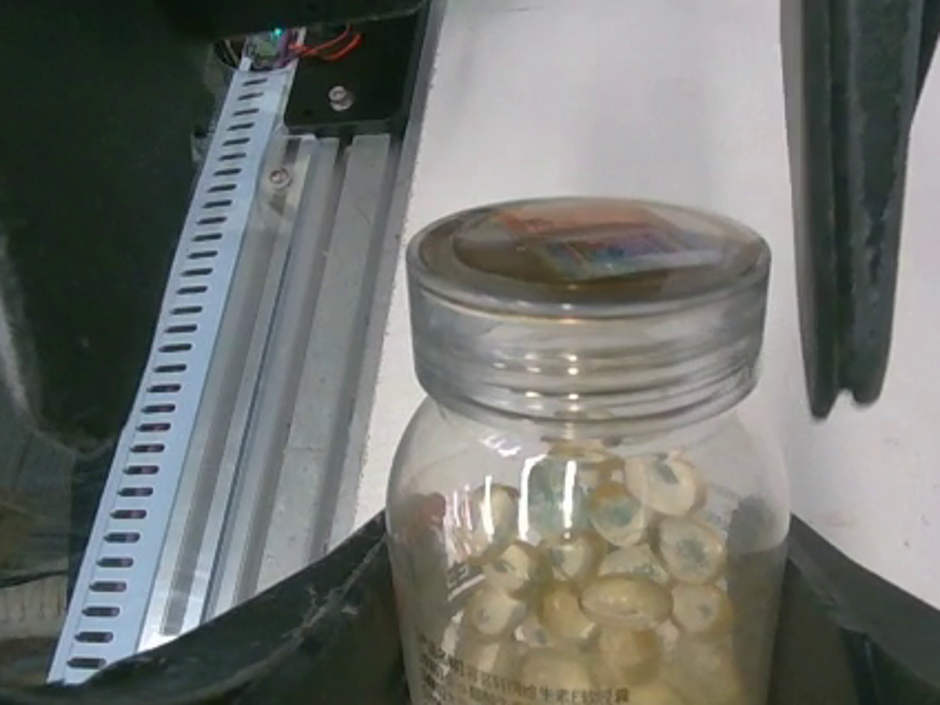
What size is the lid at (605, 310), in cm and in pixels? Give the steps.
Real size ≈ 3.6 cm
Edge pixels: (411, 310), (763, 310)
Apparent size = 763 − 411 = 352 px
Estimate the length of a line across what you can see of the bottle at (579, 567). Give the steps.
Real size ≈ 4.8 cm
Edge pixels: (393, 567), (781, 567)
Apparent size = 781 − 393 = 388 px
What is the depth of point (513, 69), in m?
0.469
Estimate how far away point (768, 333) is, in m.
0.378
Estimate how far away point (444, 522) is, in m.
0.096
